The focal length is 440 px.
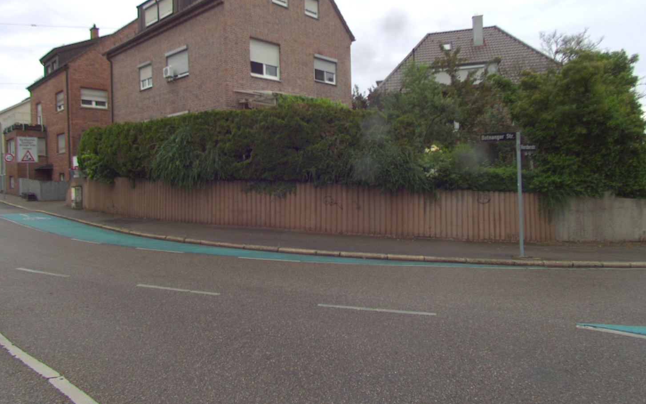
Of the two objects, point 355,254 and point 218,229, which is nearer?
point 355,254

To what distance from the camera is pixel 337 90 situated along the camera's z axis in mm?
23103

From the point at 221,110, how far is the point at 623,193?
14.9 m

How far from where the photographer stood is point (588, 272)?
9.72 m

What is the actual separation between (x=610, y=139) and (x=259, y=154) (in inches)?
422

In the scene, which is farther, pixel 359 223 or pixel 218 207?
pixel 218 207

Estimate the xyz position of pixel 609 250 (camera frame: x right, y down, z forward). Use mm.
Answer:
(8113, 1319, 13483)

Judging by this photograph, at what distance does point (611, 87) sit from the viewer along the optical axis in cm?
1473

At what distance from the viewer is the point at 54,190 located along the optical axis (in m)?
27.1

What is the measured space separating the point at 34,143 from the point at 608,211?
3081 centimetres

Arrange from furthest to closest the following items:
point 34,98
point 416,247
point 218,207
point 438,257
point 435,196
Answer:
point 34,98 > point 218,207 > point 435,196 > point 416,247 > point 438,257

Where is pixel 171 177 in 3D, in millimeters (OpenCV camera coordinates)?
(-5472, -857, 15627)

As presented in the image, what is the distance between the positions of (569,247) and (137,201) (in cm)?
1546

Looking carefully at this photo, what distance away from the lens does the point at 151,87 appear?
21.4 m

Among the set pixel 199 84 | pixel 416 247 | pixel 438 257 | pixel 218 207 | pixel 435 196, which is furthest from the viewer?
pixel 199 84

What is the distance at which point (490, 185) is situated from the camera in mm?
14649

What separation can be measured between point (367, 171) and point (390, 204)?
1354 millimetres

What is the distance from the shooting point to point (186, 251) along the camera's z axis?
10914mm

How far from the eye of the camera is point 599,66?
13.0 m

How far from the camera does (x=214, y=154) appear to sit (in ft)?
48.7

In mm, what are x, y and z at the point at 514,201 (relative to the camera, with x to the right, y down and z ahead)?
(6075, -43, 14817)

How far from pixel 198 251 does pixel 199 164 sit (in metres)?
4.91

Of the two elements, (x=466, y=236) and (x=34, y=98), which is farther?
(x=34, y=98)
